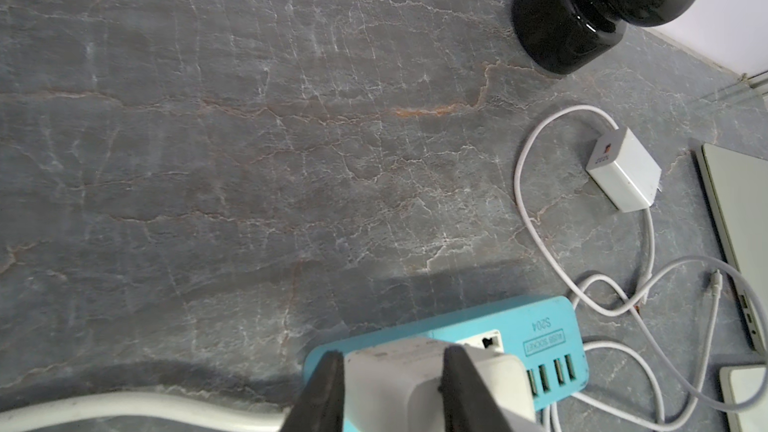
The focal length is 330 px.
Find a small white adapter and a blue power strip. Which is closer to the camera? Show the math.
Small white adapter: at (624, 169), depth ≈ 27.7 cm
Blue power strip: at (528, 326), depth ≈ 18.7 cm
Compare the depths: 18.7 < 27.7
Closer to the camera: blue power strip
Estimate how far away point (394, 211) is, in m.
0.206
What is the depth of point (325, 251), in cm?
18.2
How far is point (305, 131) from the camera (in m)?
0.195
